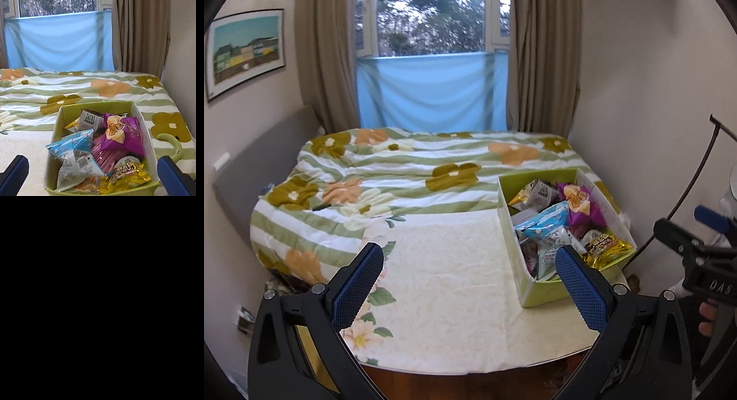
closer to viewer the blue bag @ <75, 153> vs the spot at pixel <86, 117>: the blue bag @ <75, 153>
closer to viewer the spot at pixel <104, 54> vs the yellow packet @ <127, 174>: the yellow packet @ <127, 174>
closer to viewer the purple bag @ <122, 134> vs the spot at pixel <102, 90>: the purple bag @ <122, 134>
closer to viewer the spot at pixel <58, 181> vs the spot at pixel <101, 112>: the spot at pixel <58, 181>
